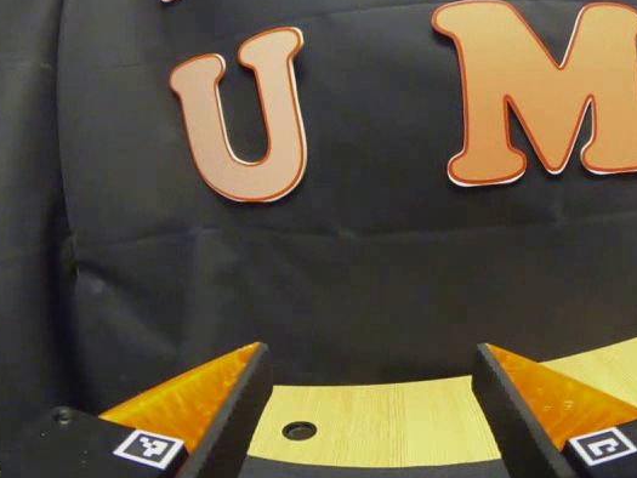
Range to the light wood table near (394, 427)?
50.6 cm

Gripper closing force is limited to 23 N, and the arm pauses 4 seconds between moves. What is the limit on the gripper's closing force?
The closing force is limited to 23 N.

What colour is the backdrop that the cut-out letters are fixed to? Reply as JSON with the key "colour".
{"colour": "black"}

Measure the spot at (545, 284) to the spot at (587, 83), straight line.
34.7 cm

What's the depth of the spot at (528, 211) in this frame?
49.0 cm

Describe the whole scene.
Two gripper fingers with orange panels and square printed markers reach in from the bottom of the view, over a pale wood-grain surface with a curved edge. Behind it hangs a dark, slightly creased sheet decorated with large cut-out letters in orange and peach tones with darker outlines.

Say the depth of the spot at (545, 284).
51.1 cm

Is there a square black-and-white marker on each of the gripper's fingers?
Yes, one on each.

